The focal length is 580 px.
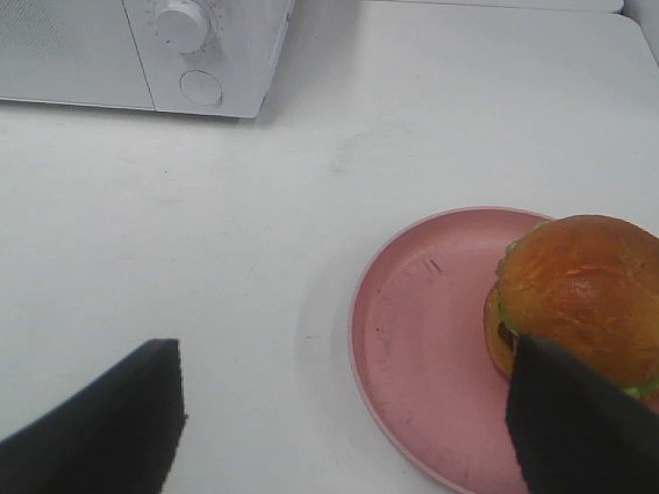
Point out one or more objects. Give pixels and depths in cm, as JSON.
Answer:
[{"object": "burger", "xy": [596, 293], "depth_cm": 26.7}, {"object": "round pink plate", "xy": [422, 358], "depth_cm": 38.7}]

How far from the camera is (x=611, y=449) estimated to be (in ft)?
0.266

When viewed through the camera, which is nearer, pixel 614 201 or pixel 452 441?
pixel 452 441

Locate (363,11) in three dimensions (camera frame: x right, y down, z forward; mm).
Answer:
(40, -276, 672)

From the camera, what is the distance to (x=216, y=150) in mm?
525

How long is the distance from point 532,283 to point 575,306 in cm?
2.5

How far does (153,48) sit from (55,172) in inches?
5.43

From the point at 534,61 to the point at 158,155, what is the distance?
0.400m

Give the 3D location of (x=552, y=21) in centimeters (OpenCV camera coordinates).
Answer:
(25.8, -26.1, 66.1)

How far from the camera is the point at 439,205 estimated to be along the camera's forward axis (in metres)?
0.484

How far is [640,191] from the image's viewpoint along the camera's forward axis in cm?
49.6

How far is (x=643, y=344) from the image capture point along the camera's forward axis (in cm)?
25.7

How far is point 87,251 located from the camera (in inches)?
17.88

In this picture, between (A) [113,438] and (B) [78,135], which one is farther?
(B) [78,135]

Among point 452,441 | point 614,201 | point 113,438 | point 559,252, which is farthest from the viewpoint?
point 614,201

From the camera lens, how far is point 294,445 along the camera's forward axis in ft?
1.184

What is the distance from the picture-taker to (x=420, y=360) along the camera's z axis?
1.266ft

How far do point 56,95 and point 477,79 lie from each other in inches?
15.97
